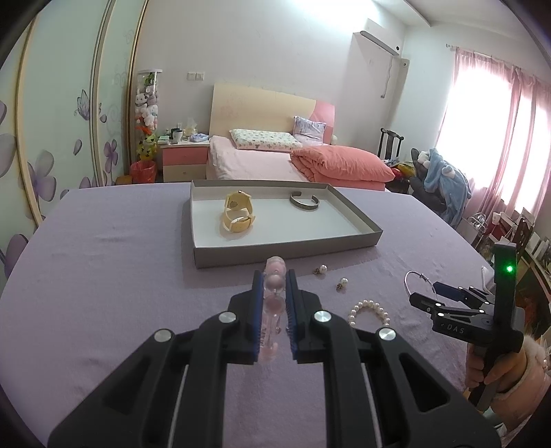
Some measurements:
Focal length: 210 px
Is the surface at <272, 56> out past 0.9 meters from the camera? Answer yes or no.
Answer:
Yes.
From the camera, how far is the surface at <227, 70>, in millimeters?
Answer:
1706 millimeters.
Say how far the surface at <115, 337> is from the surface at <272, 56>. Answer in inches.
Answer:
99.2 inches.
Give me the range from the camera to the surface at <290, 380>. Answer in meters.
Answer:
0.161 meters.
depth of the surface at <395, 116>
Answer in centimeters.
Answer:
257.3 centimeters.
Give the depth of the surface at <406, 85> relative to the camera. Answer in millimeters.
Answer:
2233 millimeters.
